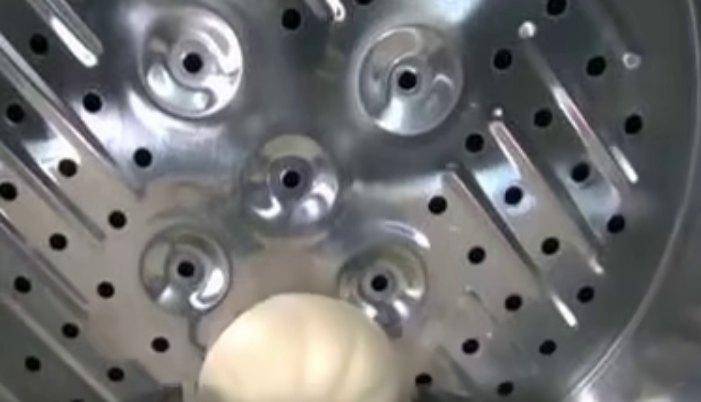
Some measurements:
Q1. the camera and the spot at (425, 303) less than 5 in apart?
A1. No

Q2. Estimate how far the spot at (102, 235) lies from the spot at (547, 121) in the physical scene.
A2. 16 cm

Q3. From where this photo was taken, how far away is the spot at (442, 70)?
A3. 22 cm

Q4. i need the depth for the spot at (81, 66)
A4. 20 cm

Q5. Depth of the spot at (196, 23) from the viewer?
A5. 20 cm

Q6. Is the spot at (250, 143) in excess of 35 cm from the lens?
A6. No

